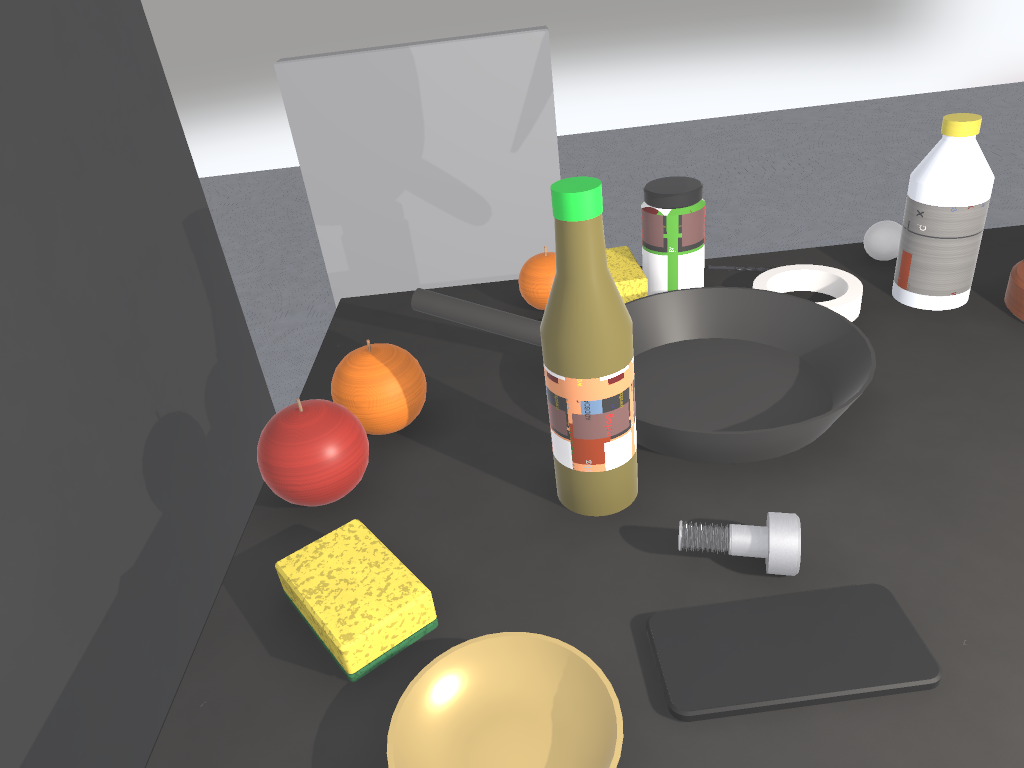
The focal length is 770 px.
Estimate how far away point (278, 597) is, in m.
0.518
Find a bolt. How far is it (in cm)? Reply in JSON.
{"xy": [752, 541], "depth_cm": 47.8}
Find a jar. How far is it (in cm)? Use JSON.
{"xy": [673, 234], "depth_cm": 76.5}
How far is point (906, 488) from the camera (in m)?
0.539
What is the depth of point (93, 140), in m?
0.660
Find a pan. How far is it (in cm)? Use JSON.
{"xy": [720, 368], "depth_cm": 69.1}
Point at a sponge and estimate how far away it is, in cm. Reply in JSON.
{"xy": [357, 598], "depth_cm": 46.7}
